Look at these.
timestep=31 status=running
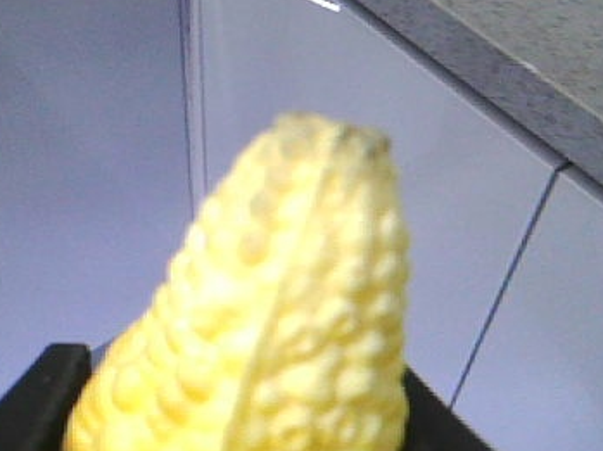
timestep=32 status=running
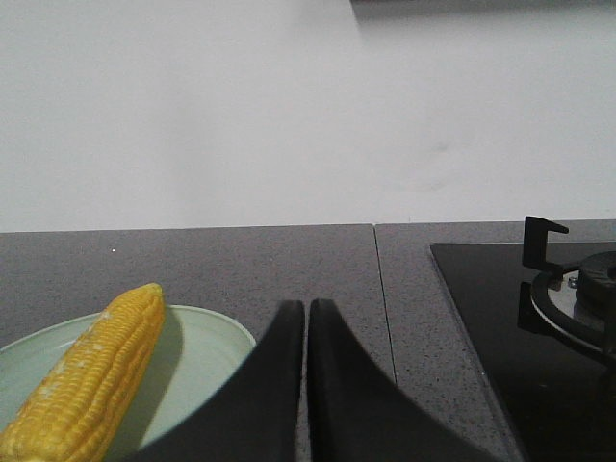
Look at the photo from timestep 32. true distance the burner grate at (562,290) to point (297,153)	35.4 cm
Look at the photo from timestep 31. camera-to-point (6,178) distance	82.2 cm
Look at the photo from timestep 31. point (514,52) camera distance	52.5 cm
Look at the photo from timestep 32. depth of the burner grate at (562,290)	42.6 cm
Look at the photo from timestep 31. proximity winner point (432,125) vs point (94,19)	point (432,125)
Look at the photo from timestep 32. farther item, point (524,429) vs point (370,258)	point (370,258)
